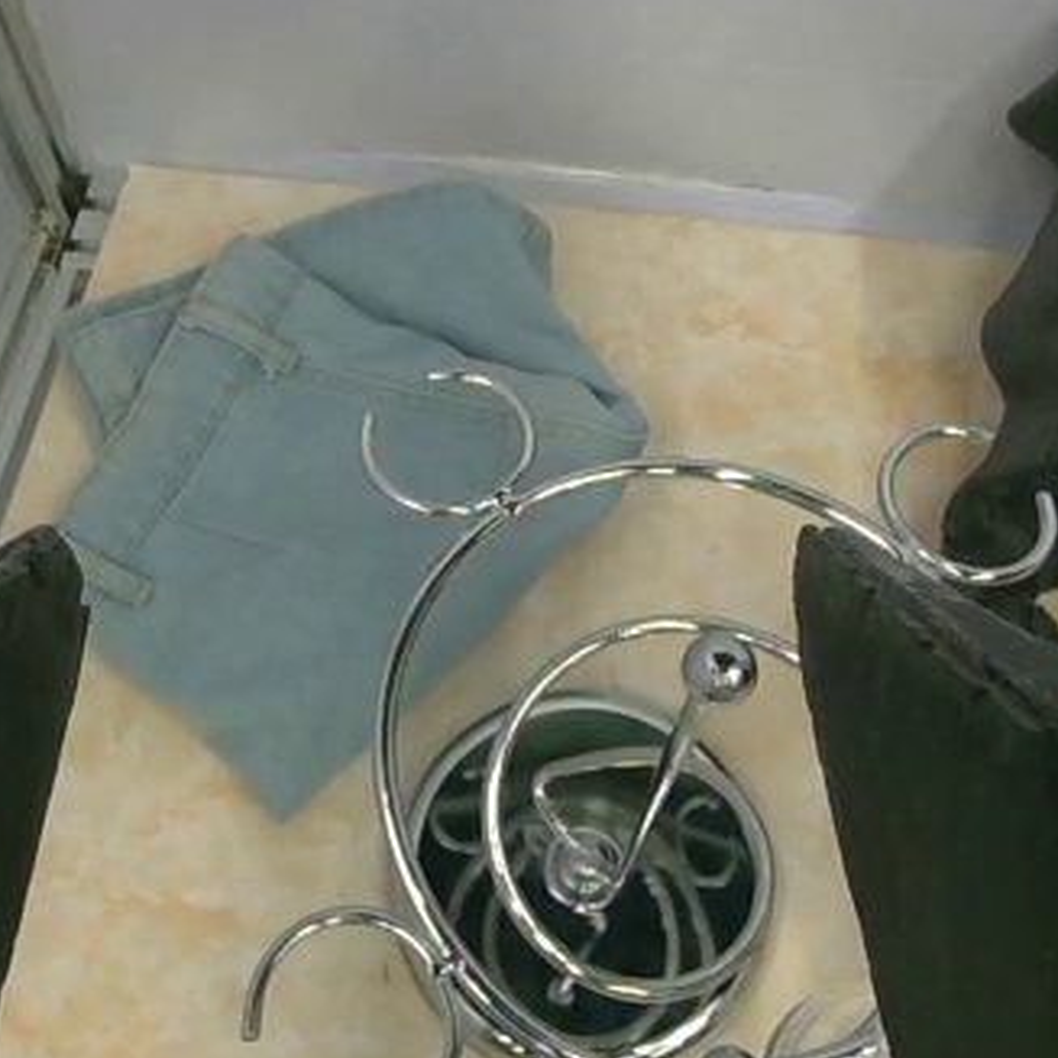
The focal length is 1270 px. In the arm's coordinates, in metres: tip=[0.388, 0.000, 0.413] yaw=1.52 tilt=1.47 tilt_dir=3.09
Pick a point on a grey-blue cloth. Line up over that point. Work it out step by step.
Grey-blue cloth: at (253, 574)
Spot straight below the gripper: (473, 1028)
Error right in the picture ≈ -0.090 m
Error up in the picture ≈ 0.171 m
Picture right, in the arm's axes = (cos(yaw), sin(yaw)) = (cos(1.52), sin(1.52)) = (0.051, 0.999)
Picture up, in the arm's axes = (-sin(yaw), cos(yaw)) = (-0.999, 0.051)
Move = error right × picture right + error up × picture up = -0.090 × (0.051, 0.999) + 0.171 × (-0.999, 0.051) = (-0.175, -0.081) m
Goal = tip + move = (0.388, 0.000) + (-0.175, -0.081) = (0.213, -0.081) m
Distance to move = √((-0.175)² + (-0.081)²) = 0.193 m
Lined up already (within 0.02 m)? 0.193 ≥ 0.02, so no
